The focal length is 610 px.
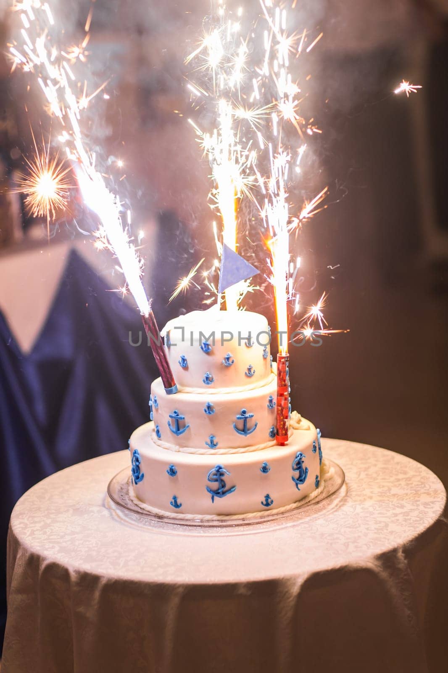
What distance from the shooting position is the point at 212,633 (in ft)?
5.01

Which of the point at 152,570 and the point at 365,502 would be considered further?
the point at 365,502

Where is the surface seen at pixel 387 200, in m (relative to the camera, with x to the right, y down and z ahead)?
(0.76, -0.63, 2.85)

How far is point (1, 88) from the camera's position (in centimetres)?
276

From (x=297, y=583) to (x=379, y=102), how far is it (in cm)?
217

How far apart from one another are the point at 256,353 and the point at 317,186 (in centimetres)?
113

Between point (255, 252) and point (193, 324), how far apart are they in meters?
0.95

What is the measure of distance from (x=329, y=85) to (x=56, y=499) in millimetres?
2147

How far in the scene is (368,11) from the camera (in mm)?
2789

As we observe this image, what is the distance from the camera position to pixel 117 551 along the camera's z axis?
173 centimetres

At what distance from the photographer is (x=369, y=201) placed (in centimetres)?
286

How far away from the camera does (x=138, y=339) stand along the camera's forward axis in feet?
9.68

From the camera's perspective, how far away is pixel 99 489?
2.28 metres

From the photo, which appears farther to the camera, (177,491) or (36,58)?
(36,58)

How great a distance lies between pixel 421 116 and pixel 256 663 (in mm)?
2353

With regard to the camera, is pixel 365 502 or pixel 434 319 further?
pixel 434 319

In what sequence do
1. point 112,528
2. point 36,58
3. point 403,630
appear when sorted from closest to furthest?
point 403,630 < point 112,528 < point 36,58

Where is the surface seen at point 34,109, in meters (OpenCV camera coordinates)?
(-0.86, -1.03, 2.78)

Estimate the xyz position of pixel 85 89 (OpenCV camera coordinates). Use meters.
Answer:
(-0.64, -1.14, 2.83)

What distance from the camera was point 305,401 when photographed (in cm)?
305

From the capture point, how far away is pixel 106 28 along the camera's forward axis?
2814mm

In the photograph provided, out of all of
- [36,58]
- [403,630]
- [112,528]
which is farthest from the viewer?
[36,58]

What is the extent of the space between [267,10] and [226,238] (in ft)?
3.49
